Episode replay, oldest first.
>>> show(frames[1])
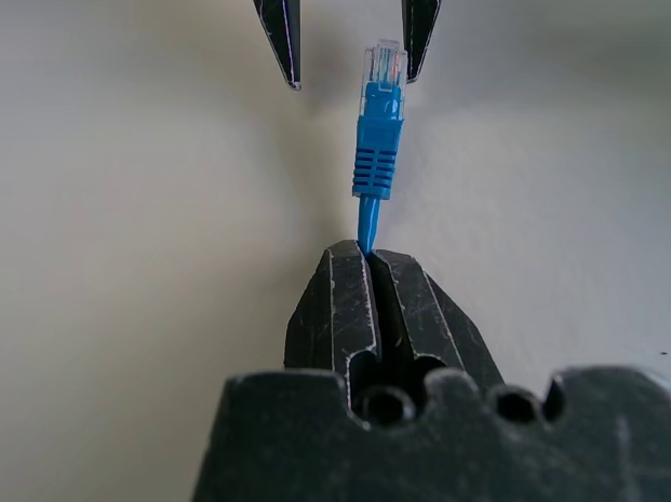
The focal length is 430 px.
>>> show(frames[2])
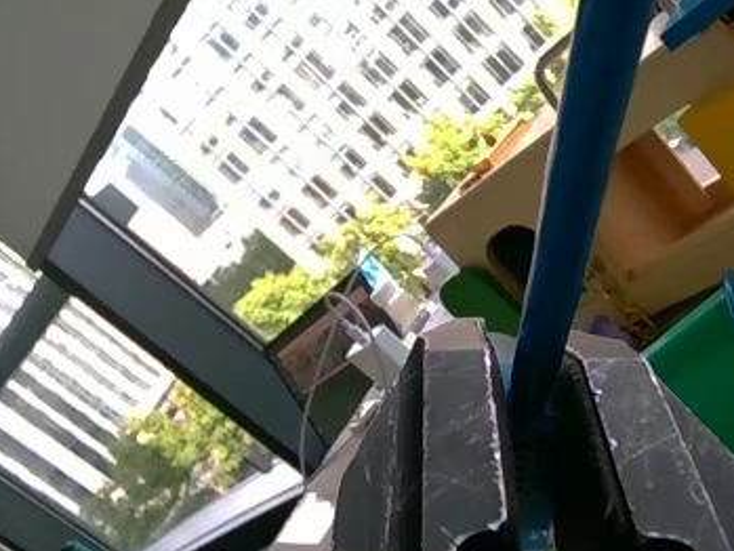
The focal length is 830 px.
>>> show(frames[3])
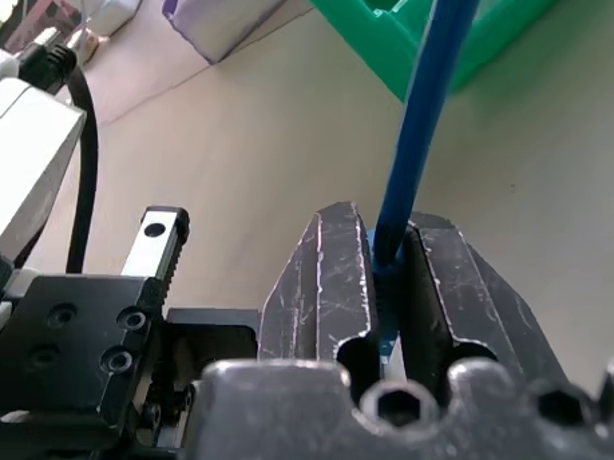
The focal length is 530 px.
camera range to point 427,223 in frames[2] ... 579 mm
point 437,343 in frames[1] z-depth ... 66 mm
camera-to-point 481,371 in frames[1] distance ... 62 mm
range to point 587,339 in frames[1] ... 95 mm
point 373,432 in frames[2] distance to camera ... 81 mm
